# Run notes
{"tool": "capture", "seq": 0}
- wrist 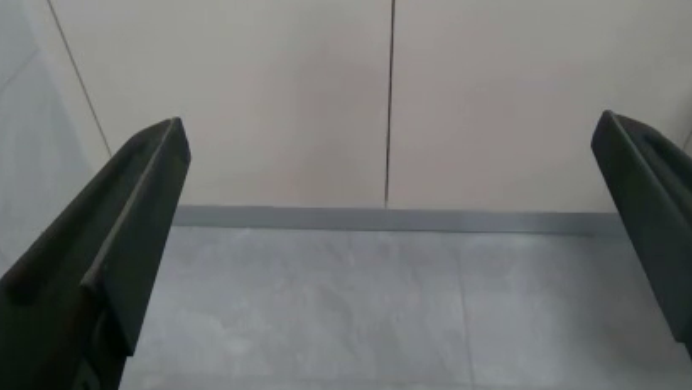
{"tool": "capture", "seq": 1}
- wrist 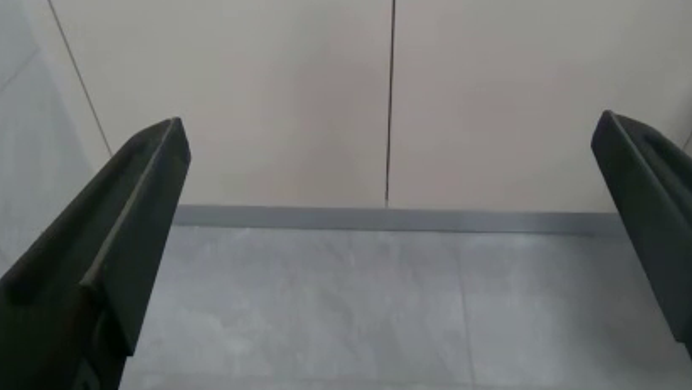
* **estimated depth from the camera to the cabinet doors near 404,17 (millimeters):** 618
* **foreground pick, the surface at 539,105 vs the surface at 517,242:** surface at 539,105
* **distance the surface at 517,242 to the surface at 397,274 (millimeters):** 220
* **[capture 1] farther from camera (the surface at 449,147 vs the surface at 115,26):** surface at 449,147
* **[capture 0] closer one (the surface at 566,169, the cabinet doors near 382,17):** cabinet doors near 382,17
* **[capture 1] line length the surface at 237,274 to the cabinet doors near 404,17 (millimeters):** 523
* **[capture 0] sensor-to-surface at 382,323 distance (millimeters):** 865
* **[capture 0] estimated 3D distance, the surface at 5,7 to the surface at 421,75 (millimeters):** 483
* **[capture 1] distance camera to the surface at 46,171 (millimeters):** 688
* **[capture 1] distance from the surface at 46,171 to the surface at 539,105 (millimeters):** 639
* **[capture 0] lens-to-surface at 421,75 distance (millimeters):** 678
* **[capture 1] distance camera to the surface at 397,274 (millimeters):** 924
